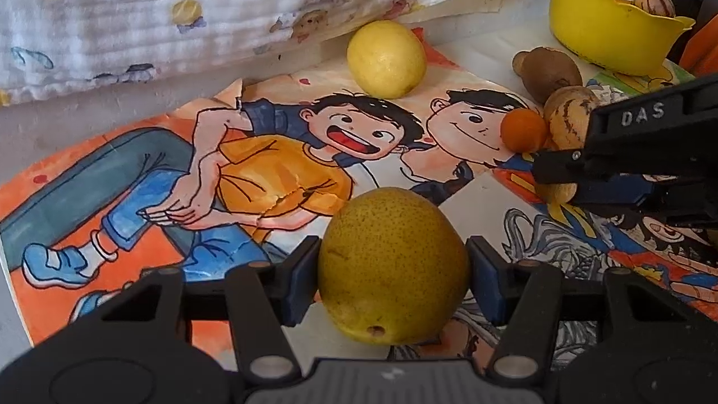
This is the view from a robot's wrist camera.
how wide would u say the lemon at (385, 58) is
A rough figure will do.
53 mm
